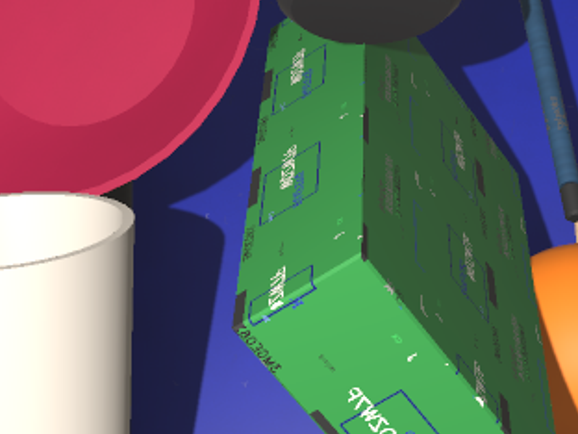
**Question:** the surface at column 404, row 119 vs the box located at column 399, row 288, which is further away
[A] the surface at column 404, row 119
[B] the box located at column 399, row 288
**Answer:** [A]

**Question:** What's the z-distance of the cup located at column 15, row 381 from the camera?
[A] 48 centimetres
[B] 31 centimetres
[C] 76 centimetres
**Answer:** [A]

**Question:** So which is further, the surface at column 386, row 423 or the surface at column 17, row 121?
[A] the surface at column 17, row 121
[B] the surface at column 386, row 423
**Answer:** [A]

**Question:** How far away does the surface at column 45, row 269 sit from the point where this was shot?
[A] 216 centimetres
[B] 48 centimetres
[C] 101 centimetres
**Answer:** [B]

**Question:** Answer this for the image: the surface at column 204, row 52 closer to the camera than the surface at column 421, row 301?
[A] No
[B] Yes
**Answer:** [A]

**Question:** Is the surface at column 225, row 12 more distant from the camera than 90 centimetres?
[A] Yes
[B] No
**Answer:** [B]

**Question:** Length of the straight line joining the cup located at column 15, row 381 and the box located at column 399, row 288?
[A] 18 centimetres
[B] 8 centimetres
[C] 12 centimetres
**Answer:** [C]

